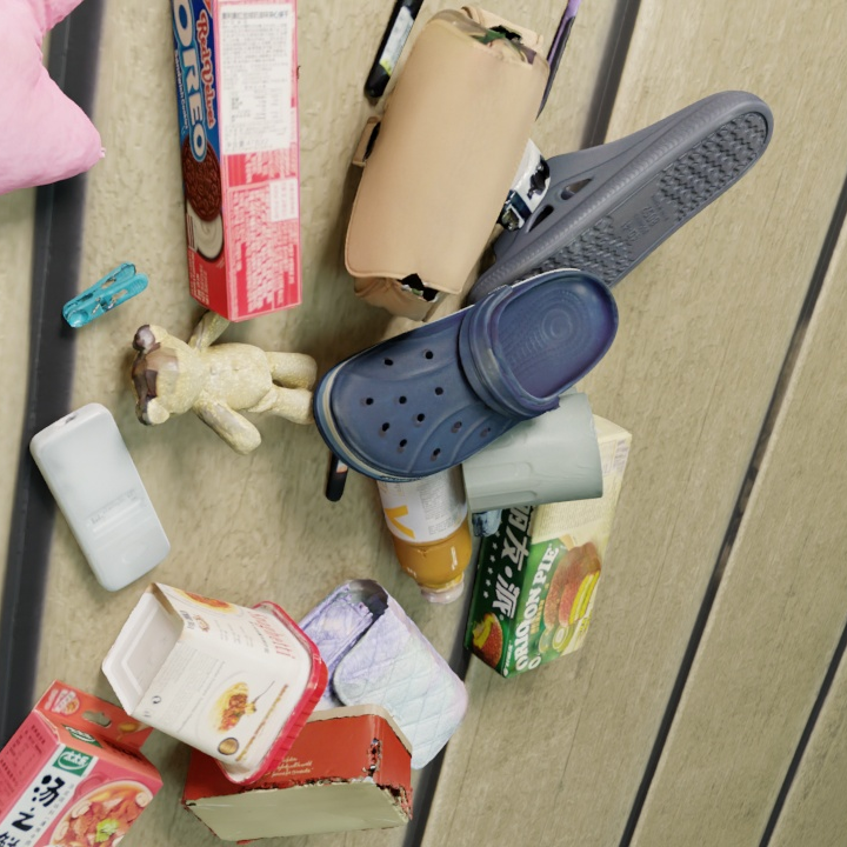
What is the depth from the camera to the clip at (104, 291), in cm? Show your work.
Edge pixels: (67, 325), (143, 272)
Physical span across the line of sight: about 5.6 cm
Span in pixels = sqrt((143 - 67)^2 + (325 - 272)^2) = 93 px
Focal length: about 1080 px
Distance from the camera = focal length * physical span / span in pixels = 1080 * 5.6 / 93 = 65.0 cm
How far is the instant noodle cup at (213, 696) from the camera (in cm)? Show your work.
Edge pixels: (130, 613), (303, 725)
Physical span across the line of sight: about 14.9 cm
Span in pixels = sqrt((303 - 130)^2 + (725 - 613)^2) = 206 px
Distance from the camera = focal length * physical span / span in pixels = 1080 * 14.9 / 206 = 78.1 cm
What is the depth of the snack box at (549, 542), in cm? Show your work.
Edge pixels: (596, 415), (538, 667)
Physical span across the line of sight: about 24.2 cm
Span in pixels = sqrt((596 - 538)^2 + (667 - 415)^2) = 259 px
Distance from the camera = focal length * physical span / span in pixels = 1080 * 24.2 / 259 = 100.9 cm
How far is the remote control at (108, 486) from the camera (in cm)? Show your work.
Edge pixels: (61, 417), (145, 574)
Physical span across the line of sight: about 11.8 cm
Span in pixels = sqrt((145 - 61)^2 + (574 - 417)^2) = 178 px
Distance from the camera = focal length * physical span / span in pixels = 1080 * 11.8 / 178 = 71.6 cm
